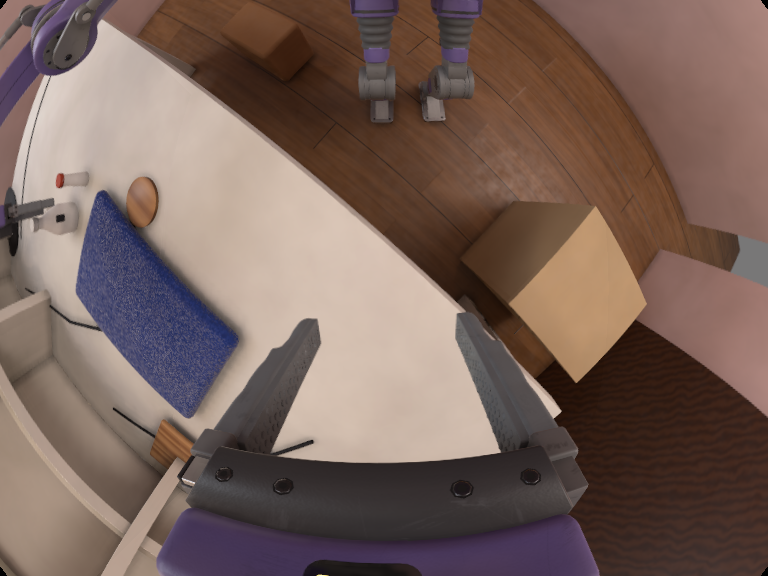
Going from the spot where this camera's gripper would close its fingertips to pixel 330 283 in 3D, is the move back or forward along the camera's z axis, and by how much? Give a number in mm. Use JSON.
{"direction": "forward", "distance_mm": 271}

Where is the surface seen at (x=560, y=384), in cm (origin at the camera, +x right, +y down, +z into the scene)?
(85.0, 46.5, 114.1)

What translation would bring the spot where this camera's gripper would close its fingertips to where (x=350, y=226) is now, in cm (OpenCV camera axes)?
(-5.1, -11.4, 24.4)

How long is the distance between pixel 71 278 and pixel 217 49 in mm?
1192

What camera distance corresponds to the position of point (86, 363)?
0.544 metres

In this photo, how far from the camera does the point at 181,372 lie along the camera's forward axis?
467 millimetres

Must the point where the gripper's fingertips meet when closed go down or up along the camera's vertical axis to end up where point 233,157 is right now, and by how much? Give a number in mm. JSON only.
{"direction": "up", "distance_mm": 233}

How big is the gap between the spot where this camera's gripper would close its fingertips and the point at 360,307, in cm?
28.4

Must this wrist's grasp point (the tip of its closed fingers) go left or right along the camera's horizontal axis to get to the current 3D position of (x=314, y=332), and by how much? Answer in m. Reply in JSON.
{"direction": "left", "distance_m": 0.041}

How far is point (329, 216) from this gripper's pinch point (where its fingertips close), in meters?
0.285

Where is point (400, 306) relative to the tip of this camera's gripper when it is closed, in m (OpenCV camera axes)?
(0.024, 0.005, 0.279)

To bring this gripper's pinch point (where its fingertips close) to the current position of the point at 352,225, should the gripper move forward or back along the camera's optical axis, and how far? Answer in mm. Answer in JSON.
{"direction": "forward", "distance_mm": 244}

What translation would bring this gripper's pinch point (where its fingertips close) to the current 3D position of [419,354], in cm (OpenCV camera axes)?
(5.8, 8.8, 30.3)

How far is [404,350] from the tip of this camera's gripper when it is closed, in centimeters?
31.4

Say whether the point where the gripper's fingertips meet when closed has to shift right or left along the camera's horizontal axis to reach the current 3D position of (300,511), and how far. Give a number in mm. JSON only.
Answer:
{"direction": "left", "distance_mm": 18}

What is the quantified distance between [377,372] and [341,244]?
8.95 inches

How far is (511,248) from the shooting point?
2.641 ft

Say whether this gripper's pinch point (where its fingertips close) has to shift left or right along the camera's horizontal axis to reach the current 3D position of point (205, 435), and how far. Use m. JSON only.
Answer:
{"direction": "left", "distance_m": 0.057}

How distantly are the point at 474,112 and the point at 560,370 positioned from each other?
4.117 feet

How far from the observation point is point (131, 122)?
1.144 feet
